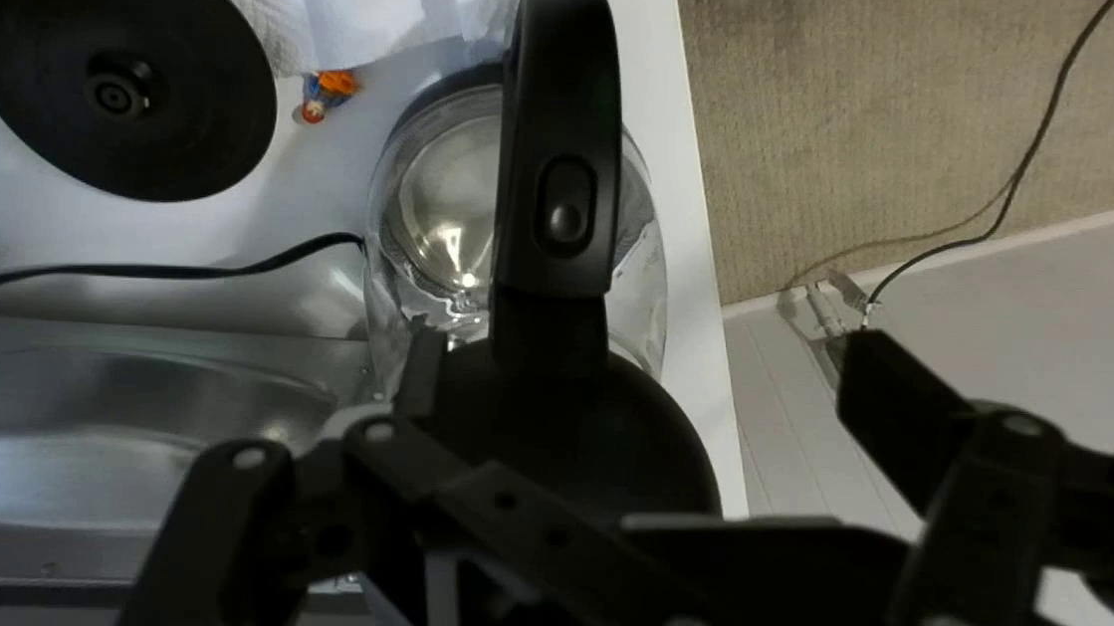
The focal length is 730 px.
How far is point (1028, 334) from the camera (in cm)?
128.4
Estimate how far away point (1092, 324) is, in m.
1.264
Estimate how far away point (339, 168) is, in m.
0.413
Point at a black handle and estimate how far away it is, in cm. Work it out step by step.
Position in the image: (562, 90)
Opposite edges: (499, 171), (619, 178)
Span in the image = √((619 − 499)² + (178 − 171)²) = 120 px
True span ≈ 4.0 cm
Depth = focal length × true span ÷ span in the image = 730 × 4.0 ÷ 120 = 24.3 cm
